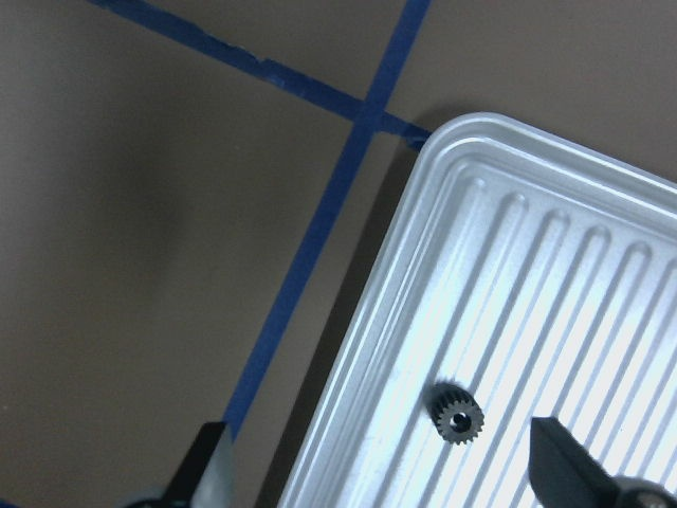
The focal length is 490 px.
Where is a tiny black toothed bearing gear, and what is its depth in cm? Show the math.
Location: (457, 413)
Endpoints: (437, 429), (475, 402)
Size in the image = √((475 - 437)² + (429 - 402)²) = 47 px
Actual size ≈ 2.0 cm
Distance from the camera = focal length · actual size / size in the image = 490 · 2.0 / 47 = 20.9 cm
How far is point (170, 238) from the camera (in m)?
0.222
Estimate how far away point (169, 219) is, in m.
0.221
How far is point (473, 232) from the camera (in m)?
0.218
